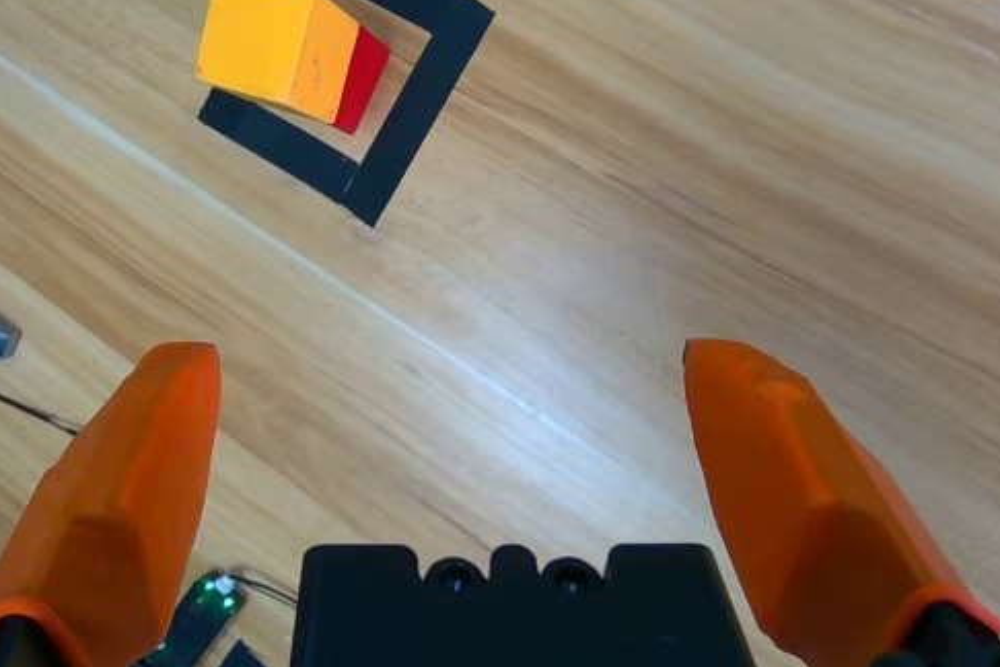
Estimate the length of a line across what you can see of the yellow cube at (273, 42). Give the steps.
True size ≈ 5.1 cm
Opposite edges: (206, 25), (348, 62)
Apparent size = √((348 − 206)² + (62 − 25)²) = 147 px
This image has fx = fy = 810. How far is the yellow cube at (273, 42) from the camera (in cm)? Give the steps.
Depth = focal length × true size / apparent size = 810 × 5.1 / 147 = 28.1 cm
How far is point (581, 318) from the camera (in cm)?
32.6
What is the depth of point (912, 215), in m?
0.288
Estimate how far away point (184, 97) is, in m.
0.375
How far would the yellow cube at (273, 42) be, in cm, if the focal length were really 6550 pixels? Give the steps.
Depth = focal length × true size / apparent size = 6550 × 5.1 / 147 = 227.2 cm
